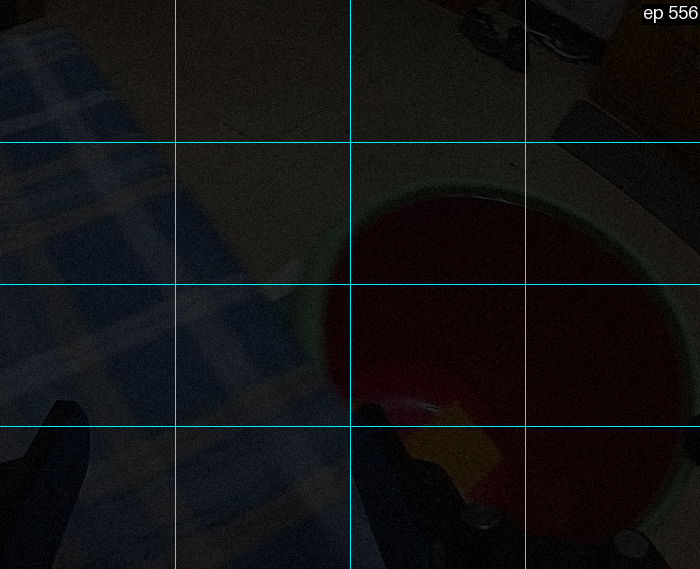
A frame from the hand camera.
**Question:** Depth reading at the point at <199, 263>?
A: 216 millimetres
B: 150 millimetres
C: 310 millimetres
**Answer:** A

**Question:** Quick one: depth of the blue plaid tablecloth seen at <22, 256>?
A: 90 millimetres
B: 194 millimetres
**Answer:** B

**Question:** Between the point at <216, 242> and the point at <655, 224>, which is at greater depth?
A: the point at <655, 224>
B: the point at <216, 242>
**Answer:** A

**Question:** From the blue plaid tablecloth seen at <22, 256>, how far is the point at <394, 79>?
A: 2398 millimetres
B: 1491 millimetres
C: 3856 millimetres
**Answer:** B

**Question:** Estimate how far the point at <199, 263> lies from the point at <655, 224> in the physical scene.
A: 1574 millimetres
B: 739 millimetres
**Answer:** A

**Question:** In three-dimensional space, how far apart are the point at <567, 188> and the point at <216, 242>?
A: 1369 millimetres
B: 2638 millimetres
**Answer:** A

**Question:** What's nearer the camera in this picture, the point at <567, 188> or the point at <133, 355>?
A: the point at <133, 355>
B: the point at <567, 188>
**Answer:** A

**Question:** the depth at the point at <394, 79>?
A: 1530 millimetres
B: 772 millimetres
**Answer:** A

